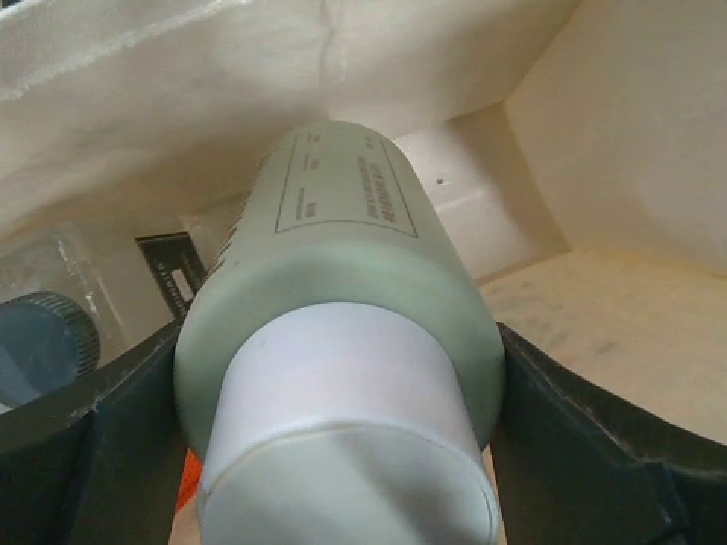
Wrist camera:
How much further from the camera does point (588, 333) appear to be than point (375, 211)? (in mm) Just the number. 112
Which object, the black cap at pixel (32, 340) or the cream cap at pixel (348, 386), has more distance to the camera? black cap
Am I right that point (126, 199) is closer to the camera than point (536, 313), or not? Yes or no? Yes.
